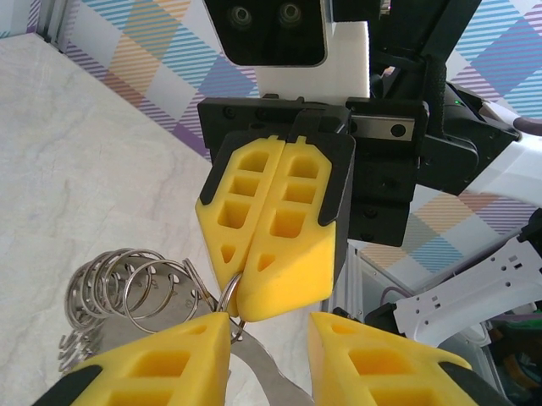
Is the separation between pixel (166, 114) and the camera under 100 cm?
yes
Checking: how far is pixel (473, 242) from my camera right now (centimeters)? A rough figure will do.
approx. 74 cm
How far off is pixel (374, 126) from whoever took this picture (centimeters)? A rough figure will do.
approx. 14 cm
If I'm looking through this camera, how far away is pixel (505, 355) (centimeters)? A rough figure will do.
approx. 245 cm
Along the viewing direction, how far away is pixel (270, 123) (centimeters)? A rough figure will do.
approx. 14 cm
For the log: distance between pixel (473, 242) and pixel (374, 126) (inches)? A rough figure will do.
approx. 29 in
